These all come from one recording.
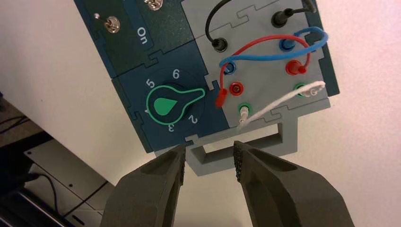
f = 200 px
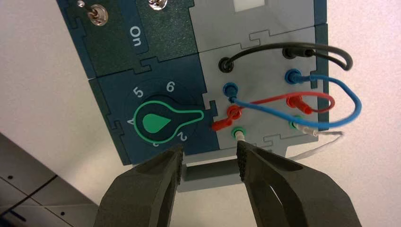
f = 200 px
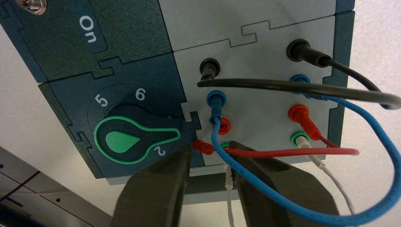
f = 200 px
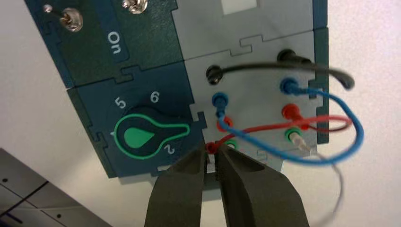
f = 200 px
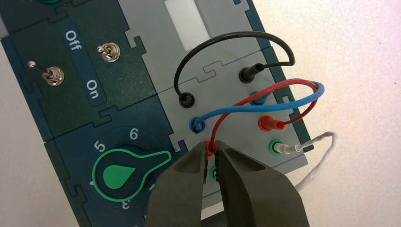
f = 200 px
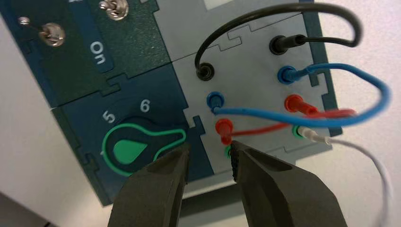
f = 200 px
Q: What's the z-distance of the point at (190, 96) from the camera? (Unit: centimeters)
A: approximately 16.3 centimetres
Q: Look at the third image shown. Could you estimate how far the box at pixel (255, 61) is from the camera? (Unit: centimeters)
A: approximately 13.1 centimetres
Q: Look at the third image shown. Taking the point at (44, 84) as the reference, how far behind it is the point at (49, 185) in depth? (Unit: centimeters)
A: approximately 32.4 centimetres
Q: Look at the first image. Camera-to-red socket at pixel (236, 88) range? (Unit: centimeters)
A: approximately 20.3 centimetres
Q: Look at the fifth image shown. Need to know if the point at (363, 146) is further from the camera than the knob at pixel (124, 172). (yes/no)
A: yes
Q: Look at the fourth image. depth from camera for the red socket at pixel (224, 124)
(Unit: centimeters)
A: approximately 16.9 centimetres
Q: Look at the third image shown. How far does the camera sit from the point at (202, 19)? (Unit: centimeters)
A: approximately 12.2 centimetres
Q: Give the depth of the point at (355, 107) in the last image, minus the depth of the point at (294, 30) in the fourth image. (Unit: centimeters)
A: 9.8 centimetres
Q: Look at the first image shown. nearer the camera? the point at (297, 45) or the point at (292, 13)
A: the point at (292, 13)
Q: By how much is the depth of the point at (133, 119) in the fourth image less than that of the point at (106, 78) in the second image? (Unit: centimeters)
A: 2.9 centimetres
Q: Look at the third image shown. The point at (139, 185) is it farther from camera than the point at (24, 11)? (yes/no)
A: no
